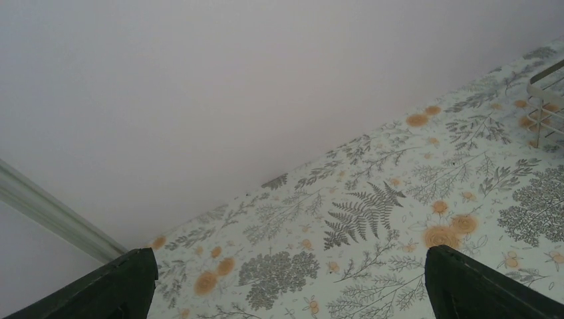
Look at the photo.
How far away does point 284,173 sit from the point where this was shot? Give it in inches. 23.3 in or so.
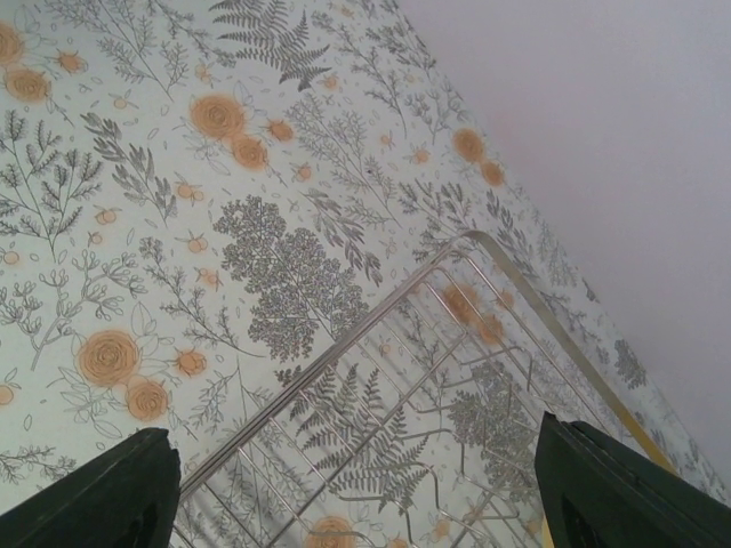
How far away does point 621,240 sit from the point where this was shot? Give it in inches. 19.5 in or so.
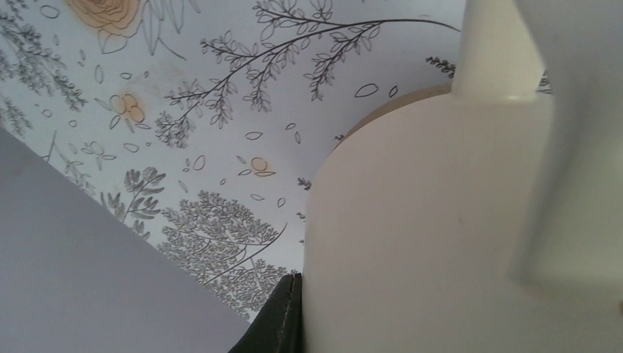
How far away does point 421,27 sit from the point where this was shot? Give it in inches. 3.8 in or so.
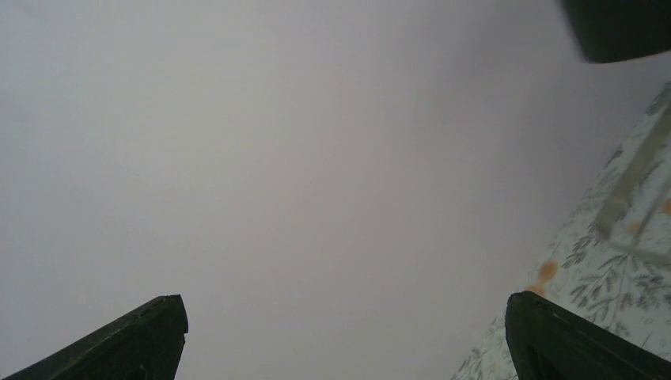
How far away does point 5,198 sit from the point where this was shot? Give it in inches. 16.9 in or so.
